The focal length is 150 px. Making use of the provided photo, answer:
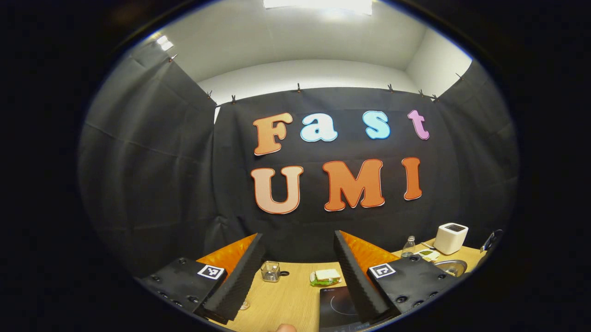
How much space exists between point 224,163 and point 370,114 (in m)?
0.98

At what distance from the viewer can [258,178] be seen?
806 mm

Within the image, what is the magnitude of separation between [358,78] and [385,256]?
6.880 ft

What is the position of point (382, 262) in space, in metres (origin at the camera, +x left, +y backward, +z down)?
(-0.064, -0.073, 0.080)

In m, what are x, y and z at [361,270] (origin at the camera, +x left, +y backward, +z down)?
(-0.044, -0.069, 0.079)

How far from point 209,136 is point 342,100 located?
92.6 centimetres

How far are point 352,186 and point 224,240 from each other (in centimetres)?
79.4

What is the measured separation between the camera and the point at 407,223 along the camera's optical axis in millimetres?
622

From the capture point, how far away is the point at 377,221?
660 mm

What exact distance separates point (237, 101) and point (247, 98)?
0.09 meters

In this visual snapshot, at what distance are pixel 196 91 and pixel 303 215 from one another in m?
1.06

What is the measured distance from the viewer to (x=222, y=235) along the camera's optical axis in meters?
0.69

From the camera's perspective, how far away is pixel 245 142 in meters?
0.88

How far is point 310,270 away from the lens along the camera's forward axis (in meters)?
0.53

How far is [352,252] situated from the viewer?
0.318 feet

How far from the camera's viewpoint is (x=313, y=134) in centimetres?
81.8

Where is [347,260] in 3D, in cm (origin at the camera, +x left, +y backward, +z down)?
(-4.0, -8.7, 8.1)

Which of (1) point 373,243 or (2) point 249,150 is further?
(2) point 249,150

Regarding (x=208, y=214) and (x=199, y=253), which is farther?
(x=208, y=214)

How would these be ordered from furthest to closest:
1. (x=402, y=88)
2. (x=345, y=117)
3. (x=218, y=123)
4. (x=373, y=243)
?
(x=402, y=88) → (x=218, y=123) → (x=345, y=117) → (x=373, y=243)

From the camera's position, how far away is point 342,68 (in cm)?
151.1

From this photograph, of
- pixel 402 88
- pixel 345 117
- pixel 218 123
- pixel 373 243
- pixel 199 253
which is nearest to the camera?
pixel 199 253

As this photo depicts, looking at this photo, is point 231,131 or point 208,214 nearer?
point 208,214
